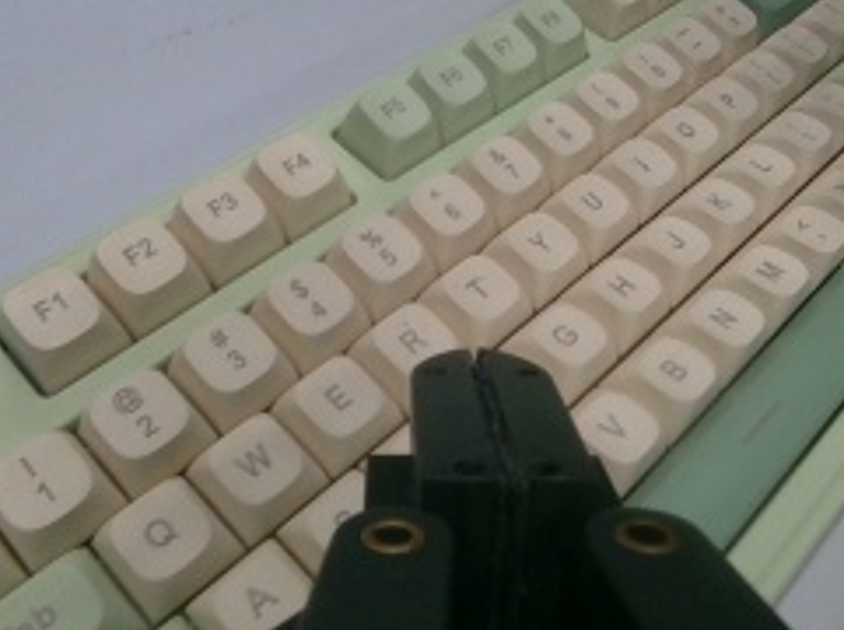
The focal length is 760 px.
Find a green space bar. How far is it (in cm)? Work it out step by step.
Position in the image: (733, 453)
Endpoints: (746, 368), (817, 431)
Size in pixels = sqrt((817 - 746)^2 + (431 - 368)^2) = 95 px
True size: about 1.7 cm
Distance from the camera = focal length * true size / size in pixels = 760 * 1.7 / 95 = 13.6 cm
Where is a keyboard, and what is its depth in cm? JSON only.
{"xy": [653, 194], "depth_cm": 17.4}
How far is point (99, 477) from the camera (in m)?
0.12
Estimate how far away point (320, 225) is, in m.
0.16
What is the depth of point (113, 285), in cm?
14.0
